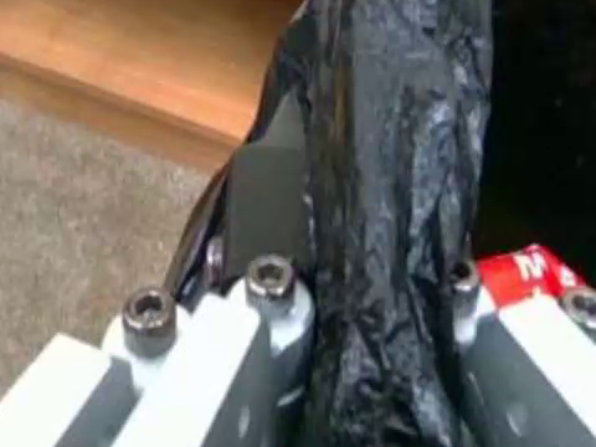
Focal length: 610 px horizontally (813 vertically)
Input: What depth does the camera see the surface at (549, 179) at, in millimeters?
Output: 228 millimeters.
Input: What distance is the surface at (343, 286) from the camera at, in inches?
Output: 3.7 inches.
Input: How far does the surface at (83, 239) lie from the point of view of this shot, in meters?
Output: 0.617 meters.
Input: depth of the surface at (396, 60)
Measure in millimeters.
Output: 101 millimeters.
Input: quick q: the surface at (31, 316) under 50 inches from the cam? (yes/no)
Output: Yes.
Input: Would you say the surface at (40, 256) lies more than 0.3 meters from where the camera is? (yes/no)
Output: Yes.
